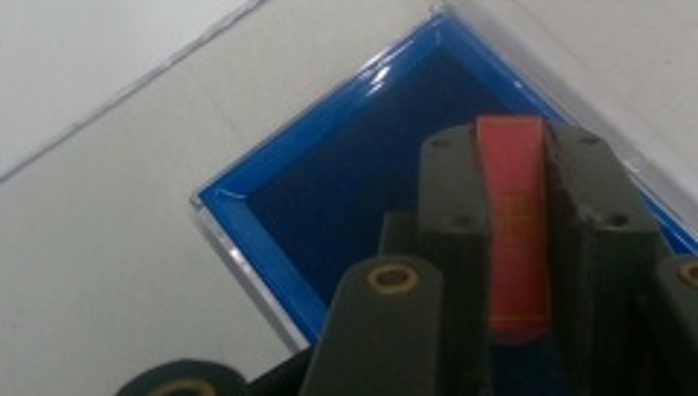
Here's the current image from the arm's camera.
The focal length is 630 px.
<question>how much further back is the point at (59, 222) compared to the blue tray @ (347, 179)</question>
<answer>around 2.7 centimetres</answer>
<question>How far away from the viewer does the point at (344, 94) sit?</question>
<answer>around 16.5 centimetres</answer>
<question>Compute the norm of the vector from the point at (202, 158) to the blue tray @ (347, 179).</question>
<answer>around 4.9 centimetres</answer>
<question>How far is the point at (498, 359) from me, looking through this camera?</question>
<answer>around 13.9 centimetres</answer>
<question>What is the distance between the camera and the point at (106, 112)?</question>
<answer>around 19.7 centimetres</answer>
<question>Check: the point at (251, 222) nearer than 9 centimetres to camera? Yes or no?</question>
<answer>no</answer>
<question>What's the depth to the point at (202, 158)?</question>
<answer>around 18.6 centimetres</answer>
